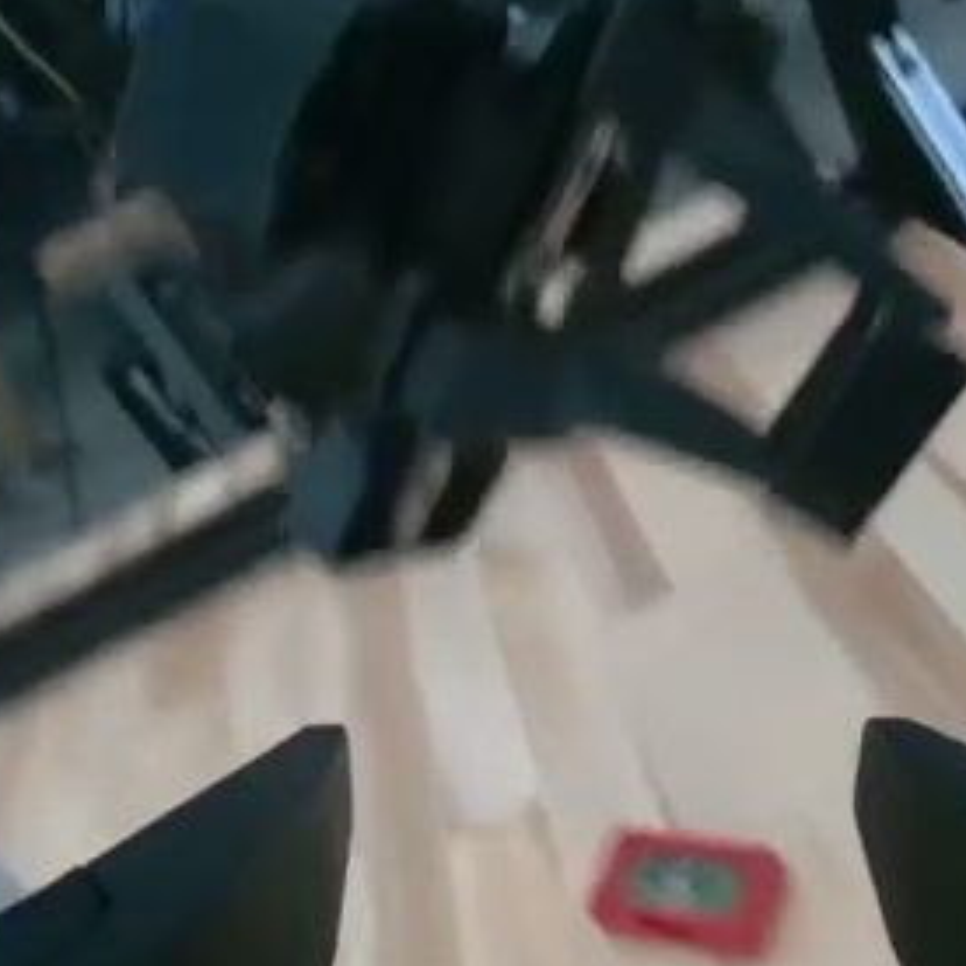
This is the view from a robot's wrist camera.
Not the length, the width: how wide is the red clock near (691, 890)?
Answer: 0.037 meters
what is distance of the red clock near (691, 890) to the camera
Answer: 0.391 meters
